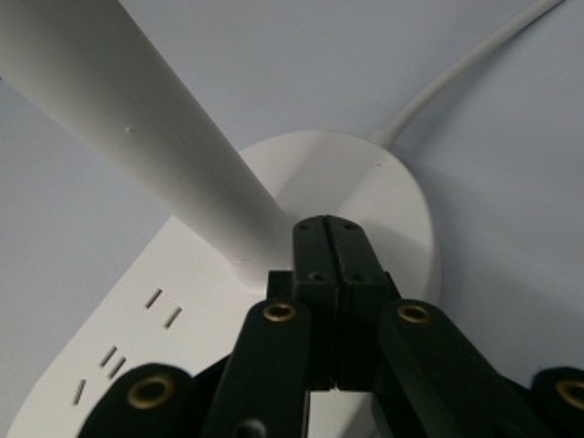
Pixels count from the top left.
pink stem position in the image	Not in this picture
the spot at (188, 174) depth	8.3 cm
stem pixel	(126, 117)
